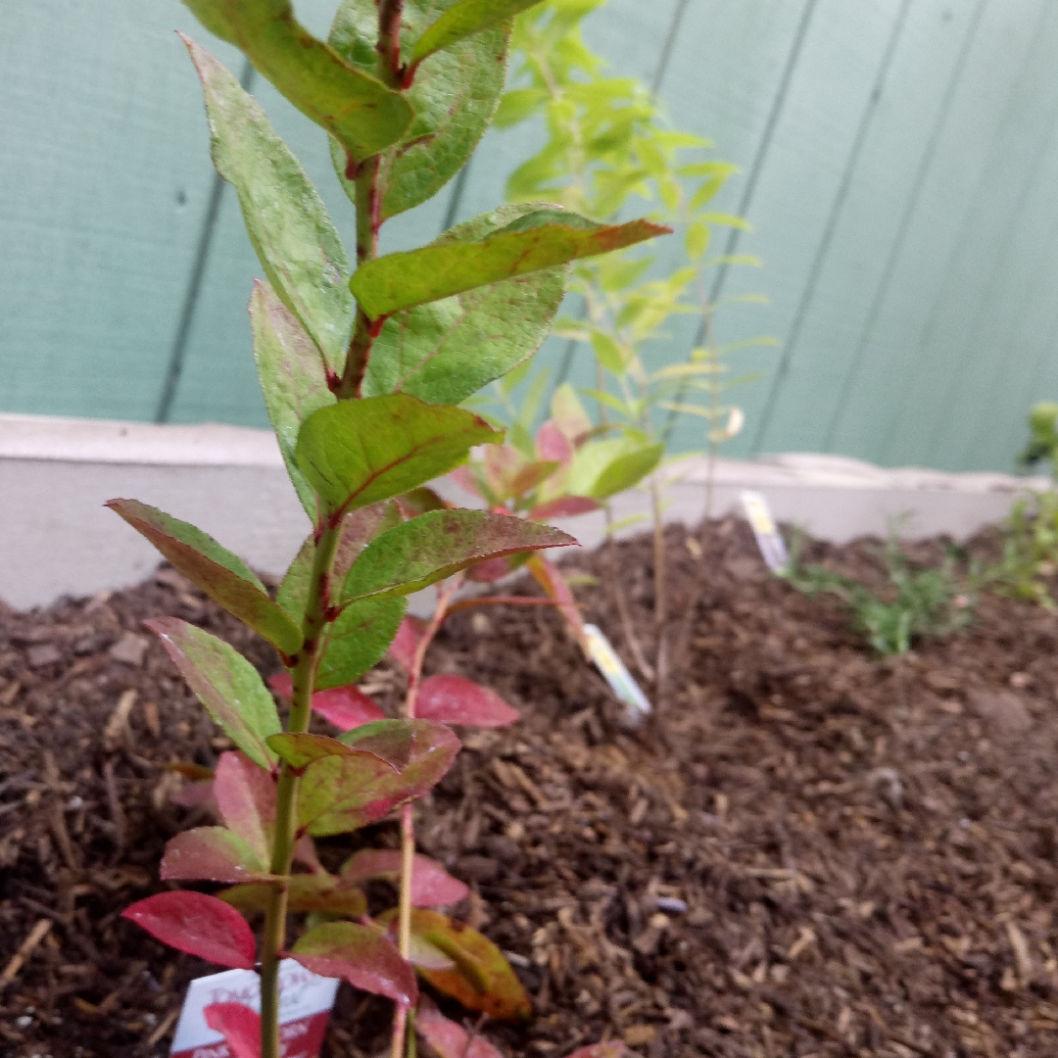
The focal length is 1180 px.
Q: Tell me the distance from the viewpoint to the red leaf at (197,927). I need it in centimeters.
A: 25.3
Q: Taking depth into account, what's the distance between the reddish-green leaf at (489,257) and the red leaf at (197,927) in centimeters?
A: 15.9
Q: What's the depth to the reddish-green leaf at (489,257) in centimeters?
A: 18.1
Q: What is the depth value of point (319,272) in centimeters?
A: 21.0
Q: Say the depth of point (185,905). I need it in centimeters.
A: 25.2
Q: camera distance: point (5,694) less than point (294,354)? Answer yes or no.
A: No
